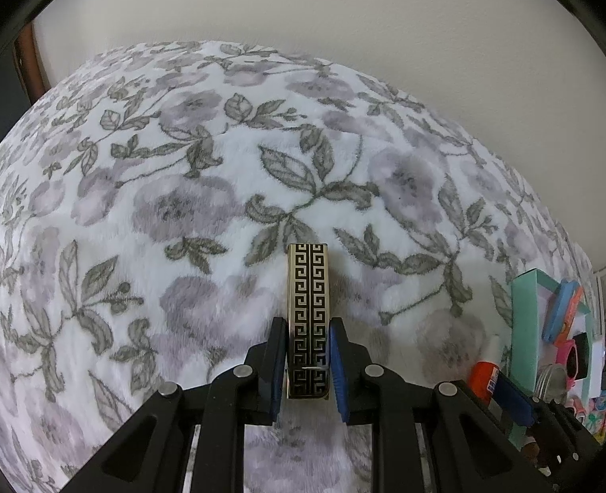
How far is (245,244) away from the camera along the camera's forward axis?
0.455 ft

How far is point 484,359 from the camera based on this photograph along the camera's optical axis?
5.12 inches

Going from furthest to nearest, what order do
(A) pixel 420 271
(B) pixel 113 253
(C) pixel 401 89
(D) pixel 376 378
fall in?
(C) pixel 401 89, (A) pixel 420 271, (B) pixel 113 253, (D) pixel 376 378

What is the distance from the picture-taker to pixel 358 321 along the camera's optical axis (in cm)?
13.0

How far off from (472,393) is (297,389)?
7.7 centimetres

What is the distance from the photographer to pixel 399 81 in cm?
26.7

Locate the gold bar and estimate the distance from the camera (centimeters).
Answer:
[308, 307], 11.5 centimeters

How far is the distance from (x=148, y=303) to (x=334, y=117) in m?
0.210

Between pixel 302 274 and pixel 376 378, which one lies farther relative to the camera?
pixel 302 274

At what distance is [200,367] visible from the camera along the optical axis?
10.6 centimetres

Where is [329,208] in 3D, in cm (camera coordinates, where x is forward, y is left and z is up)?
(15.8, -1.7, 2.5)

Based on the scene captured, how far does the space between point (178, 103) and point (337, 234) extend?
20.1cm

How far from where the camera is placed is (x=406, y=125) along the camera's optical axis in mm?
223

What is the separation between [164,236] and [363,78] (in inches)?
11.53

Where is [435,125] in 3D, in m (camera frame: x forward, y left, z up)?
(0.239, -0.159, 0.150)

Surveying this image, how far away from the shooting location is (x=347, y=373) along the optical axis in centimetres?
7.6

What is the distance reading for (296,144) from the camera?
17.7cm

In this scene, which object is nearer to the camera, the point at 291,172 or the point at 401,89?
the point at 291,172
